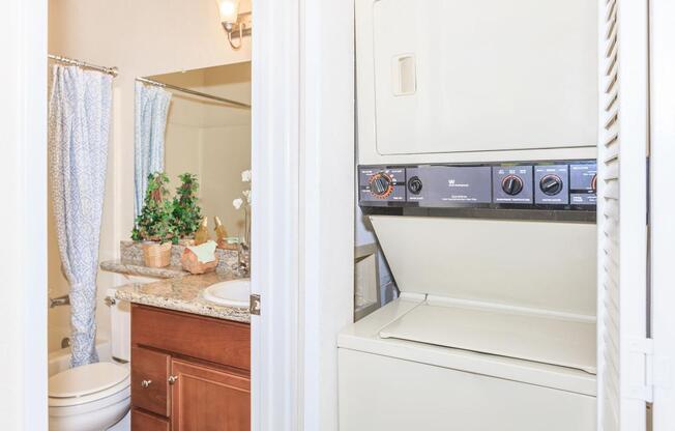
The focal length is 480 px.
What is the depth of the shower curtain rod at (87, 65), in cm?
262.9
